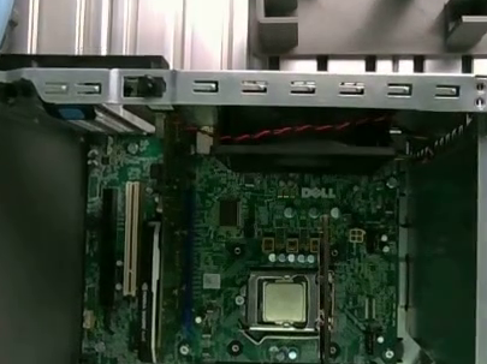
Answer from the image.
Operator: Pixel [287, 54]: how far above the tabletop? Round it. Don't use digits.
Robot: zero inches
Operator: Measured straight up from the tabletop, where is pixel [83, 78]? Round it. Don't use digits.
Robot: six inches
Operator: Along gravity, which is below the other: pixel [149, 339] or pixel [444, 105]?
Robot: pixel [149, 339]
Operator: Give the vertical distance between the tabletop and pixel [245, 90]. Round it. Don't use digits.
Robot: six inches
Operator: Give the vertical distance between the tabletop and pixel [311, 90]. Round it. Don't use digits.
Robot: six inches
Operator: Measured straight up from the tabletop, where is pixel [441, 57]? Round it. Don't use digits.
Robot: zero inches
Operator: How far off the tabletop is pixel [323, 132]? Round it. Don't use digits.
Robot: six inches
